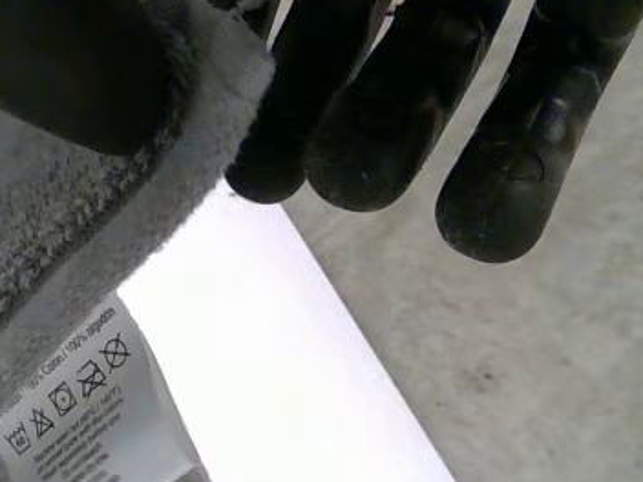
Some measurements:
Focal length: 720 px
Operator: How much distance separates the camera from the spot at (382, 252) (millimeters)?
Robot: Roughly 710 millimetres from the viewpoint.
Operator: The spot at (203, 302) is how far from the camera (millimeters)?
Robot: 485 millimetres, roughly.
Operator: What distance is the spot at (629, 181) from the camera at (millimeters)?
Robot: Estimated at 616 millimetres.
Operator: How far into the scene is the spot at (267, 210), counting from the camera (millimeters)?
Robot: 721 millimetres from the camera.
